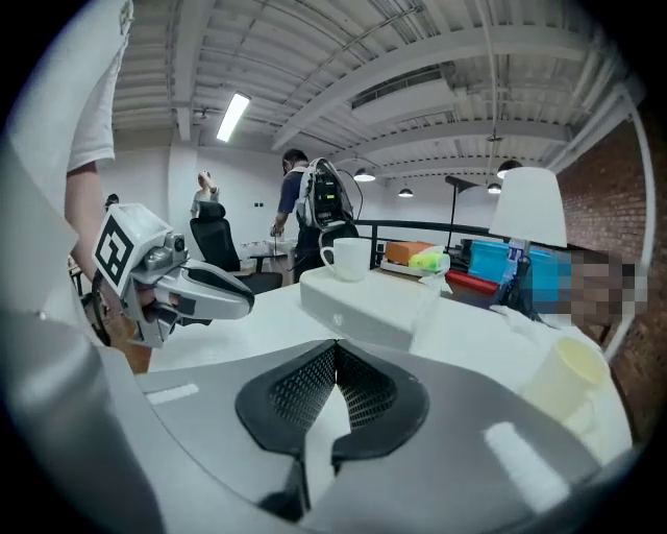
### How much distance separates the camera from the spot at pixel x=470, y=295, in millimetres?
390 mm.

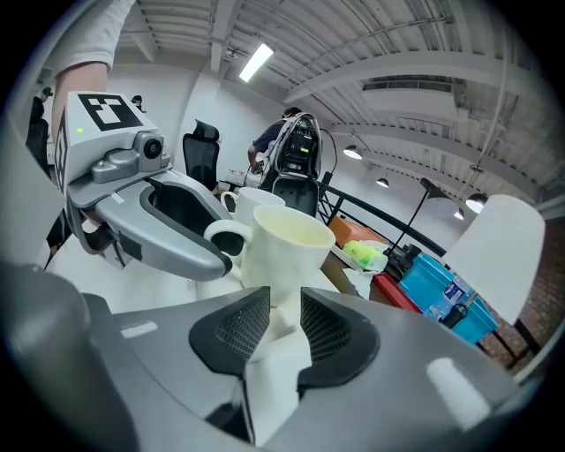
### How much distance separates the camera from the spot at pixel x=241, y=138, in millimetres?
3063 mm.

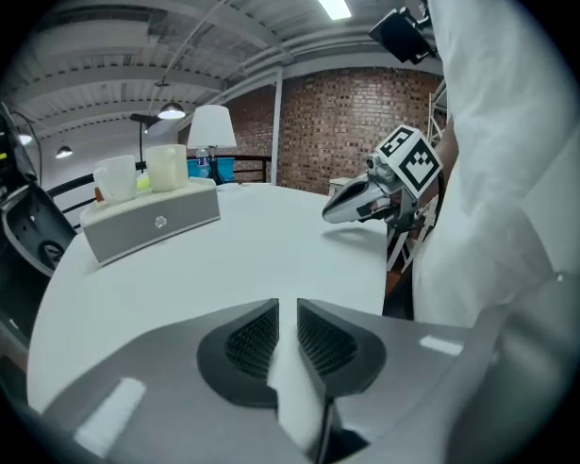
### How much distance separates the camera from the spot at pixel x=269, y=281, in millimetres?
153 mm.

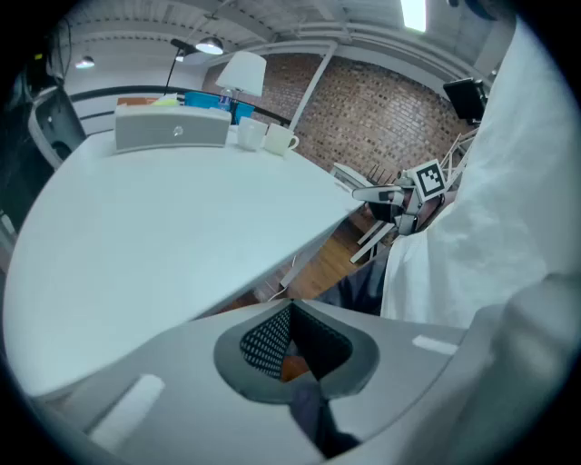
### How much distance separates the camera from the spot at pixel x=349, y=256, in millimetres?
1590 mm.

